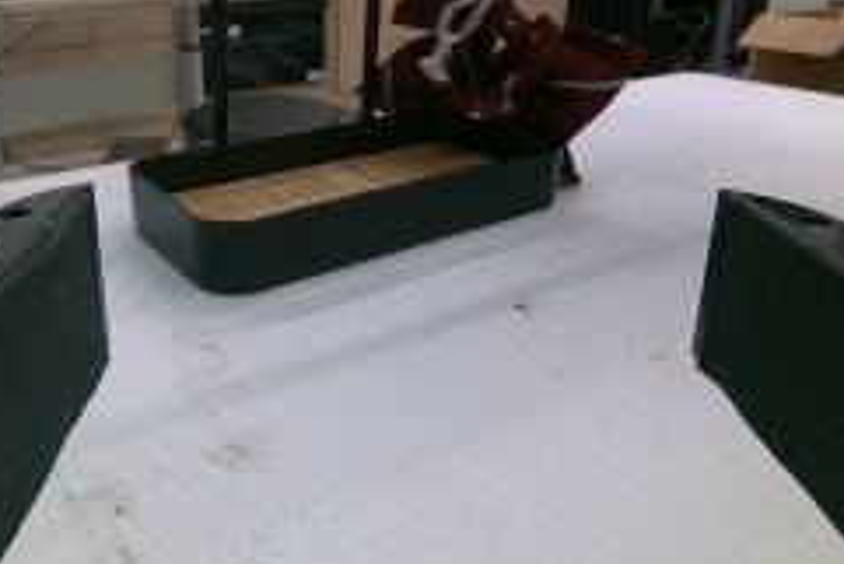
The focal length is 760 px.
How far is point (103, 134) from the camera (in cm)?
244.5
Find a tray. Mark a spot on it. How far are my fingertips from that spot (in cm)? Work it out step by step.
Where the fingertips would meet: pixel (391, 242), depth ≈ 11.4 cm
Tray: pixel (316, 215), depth ≈ 29.6 cm
Forward = object depth - fingertip depth = 29.6 - 11.4 = 18.2 cm
Right of the fingertips ≈ -1.3 cm
Down from the fingertips ≈ 0.1 cm
Straight-line distance = sqrt(forward^2 + right^2 + down^2) = sqrt(18.2^2 + (-1.3)^2 + 0.1^2) = 18.2 cm
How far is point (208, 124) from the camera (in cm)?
140.0
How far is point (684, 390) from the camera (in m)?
0.233
